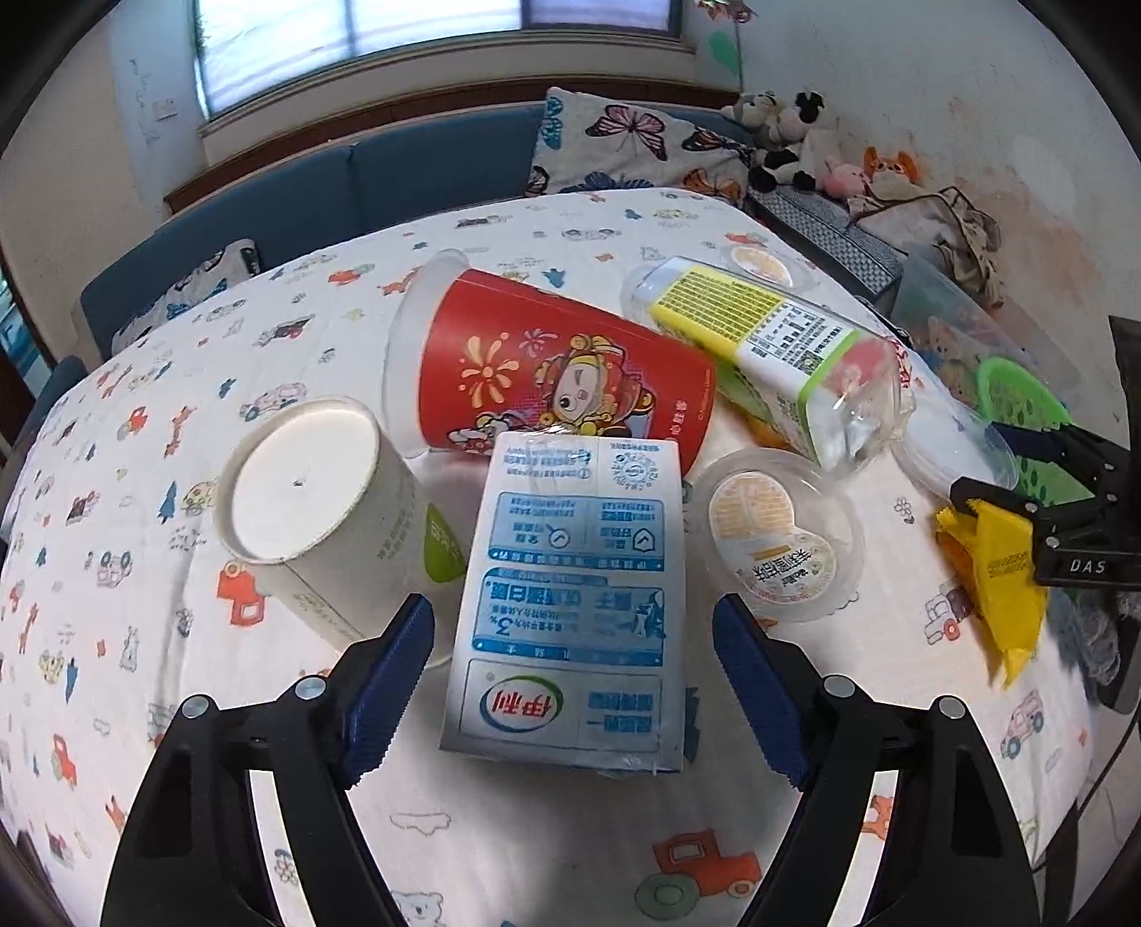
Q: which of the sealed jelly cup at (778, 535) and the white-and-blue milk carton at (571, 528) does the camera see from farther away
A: the sealed jelly cup
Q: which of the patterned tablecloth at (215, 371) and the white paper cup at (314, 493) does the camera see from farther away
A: the patterned tablecloth
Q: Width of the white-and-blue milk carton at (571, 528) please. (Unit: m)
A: approx. 0.062 m
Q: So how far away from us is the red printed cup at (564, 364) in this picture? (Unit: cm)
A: approx. 14.3 cm
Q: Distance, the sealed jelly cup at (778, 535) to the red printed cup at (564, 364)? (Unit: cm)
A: approx. 10.0 cm
